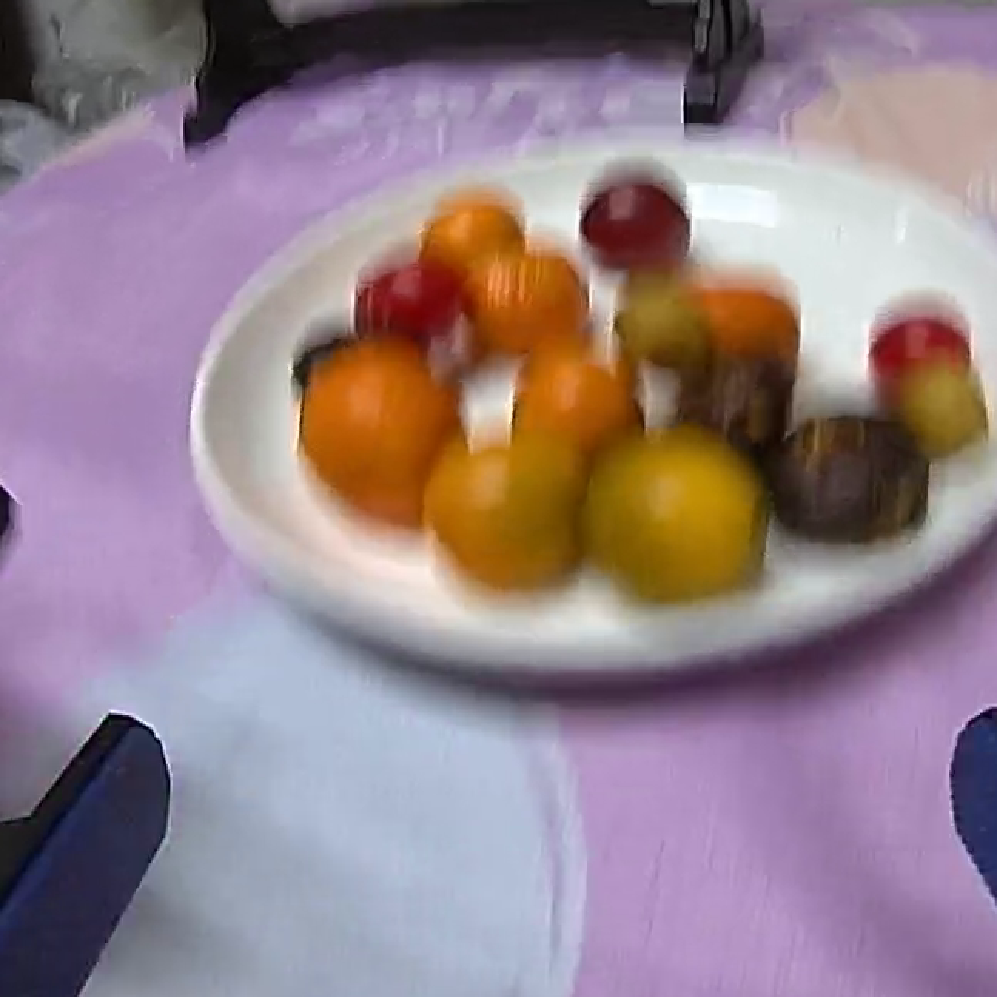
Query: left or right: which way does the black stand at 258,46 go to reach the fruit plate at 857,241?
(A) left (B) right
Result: B
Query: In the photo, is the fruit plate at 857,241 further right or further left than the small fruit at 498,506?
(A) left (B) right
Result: B
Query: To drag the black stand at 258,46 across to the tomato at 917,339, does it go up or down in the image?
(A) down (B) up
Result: A
